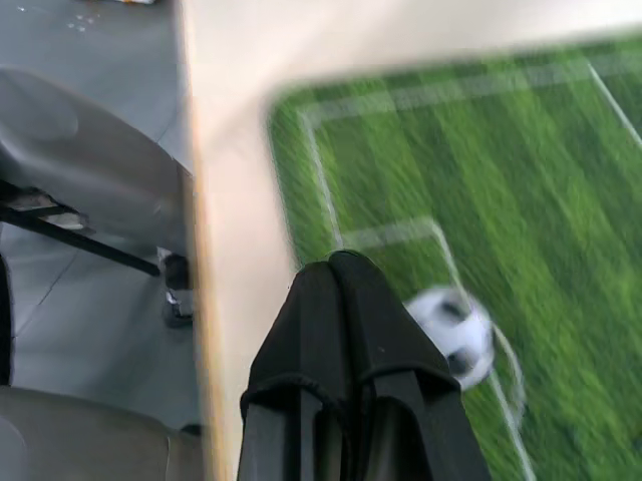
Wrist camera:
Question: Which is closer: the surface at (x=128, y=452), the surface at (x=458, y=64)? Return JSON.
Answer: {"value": "surface at (x=458, y=64)"}

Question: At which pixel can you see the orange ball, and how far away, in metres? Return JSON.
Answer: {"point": null, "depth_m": null}

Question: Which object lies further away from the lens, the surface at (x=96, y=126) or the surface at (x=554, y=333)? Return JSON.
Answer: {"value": "surface at (x=96, y=126)"}

